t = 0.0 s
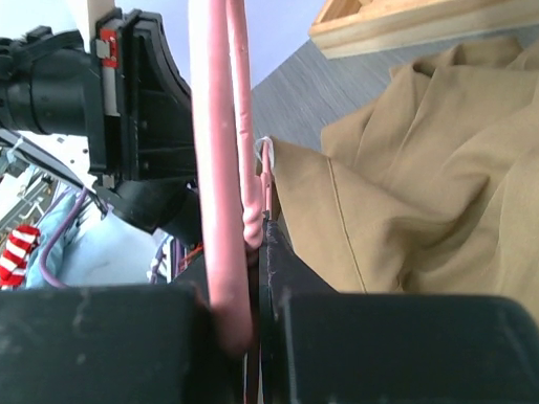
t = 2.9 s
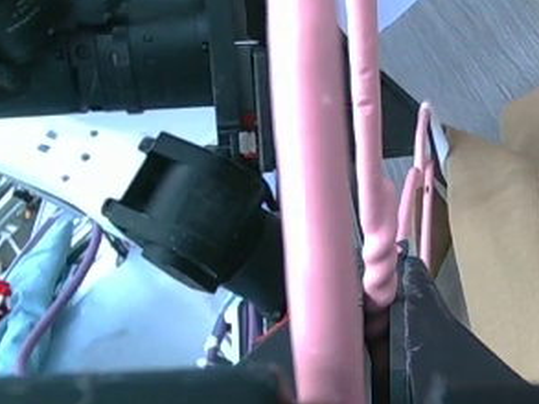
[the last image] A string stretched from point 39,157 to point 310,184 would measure 43.6 centimetres.
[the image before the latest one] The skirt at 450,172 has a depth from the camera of 28.6 centimetres.
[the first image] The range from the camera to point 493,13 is 38.4 centimetres.
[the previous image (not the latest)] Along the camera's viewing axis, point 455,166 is 28.7 centimetres out.
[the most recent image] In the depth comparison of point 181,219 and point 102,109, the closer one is point 102,109.
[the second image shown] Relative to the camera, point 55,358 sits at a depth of 83.8 centimetres.
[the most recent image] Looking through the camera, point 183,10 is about 30.3 centimetres away.
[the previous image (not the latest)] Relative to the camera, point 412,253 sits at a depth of 25.8 centimetres.
